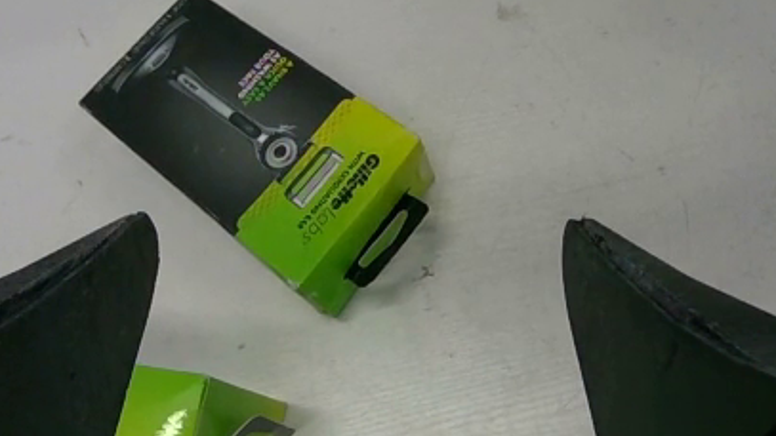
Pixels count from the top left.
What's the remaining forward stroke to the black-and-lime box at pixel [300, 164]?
approx. 6.0 in
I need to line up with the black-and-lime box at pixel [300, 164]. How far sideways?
left 1.6 in
